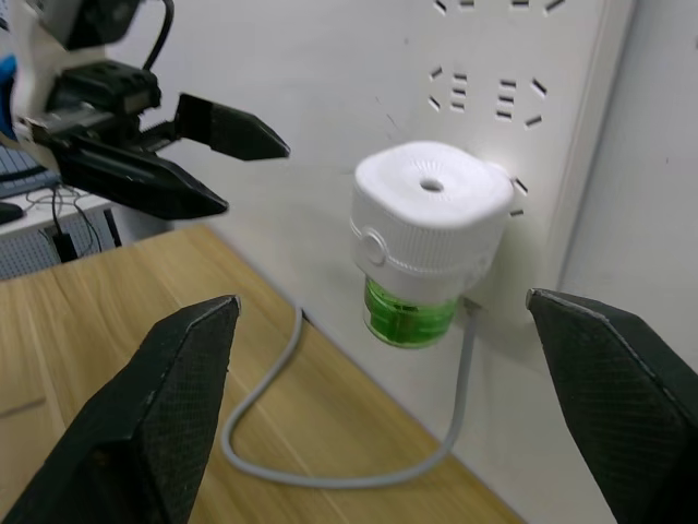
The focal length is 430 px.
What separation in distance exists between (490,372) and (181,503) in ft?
0.790

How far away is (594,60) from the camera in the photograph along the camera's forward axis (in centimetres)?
14.8

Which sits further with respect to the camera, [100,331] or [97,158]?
[100,331]

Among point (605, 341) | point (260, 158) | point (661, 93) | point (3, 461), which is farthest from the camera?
point (3, 461)

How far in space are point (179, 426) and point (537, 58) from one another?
0.172 m

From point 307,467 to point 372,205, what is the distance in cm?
26.1

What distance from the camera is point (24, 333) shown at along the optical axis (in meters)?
0.460

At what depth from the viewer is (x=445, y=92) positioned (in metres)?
0.194

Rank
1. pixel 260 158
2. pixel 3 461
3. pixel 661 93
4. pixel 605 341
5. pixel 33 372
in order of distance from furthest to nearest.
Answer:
pixel 33 372 > pixel 3 461 > pixel 260 158 > pixel 661 93 > pixel 605 341

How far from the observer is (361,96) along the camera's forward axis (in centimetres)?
28.8

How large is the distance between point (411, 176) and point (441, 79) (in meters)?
0.060

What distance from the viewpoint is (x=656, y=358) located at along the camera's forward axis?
6.8 centimetres

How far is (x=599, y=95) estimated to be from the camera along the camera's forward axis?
0.497 ft

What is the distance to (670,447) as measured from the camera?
6.1cm

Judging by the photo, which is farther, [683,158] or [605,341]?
[683,158]

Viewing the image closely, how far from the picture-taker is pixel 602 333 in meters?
0.075

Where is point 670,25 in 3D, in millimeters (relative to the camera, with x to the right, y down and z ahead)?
(114, -85, 147)

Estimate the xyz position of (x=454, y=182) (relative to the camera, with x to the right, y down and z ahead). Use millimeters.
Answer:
(41, -31, 164)

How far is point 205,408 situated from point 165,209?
5.16 inches

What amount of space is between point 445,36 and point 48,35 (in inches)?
7.35

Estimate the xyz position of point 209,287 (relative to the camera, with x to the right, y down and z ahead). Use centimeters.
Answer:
(-17.4, 3.0, 53.1)

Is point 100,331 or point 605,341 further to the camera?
point 100,331

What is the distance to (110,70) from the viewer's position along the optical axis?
22.3cm
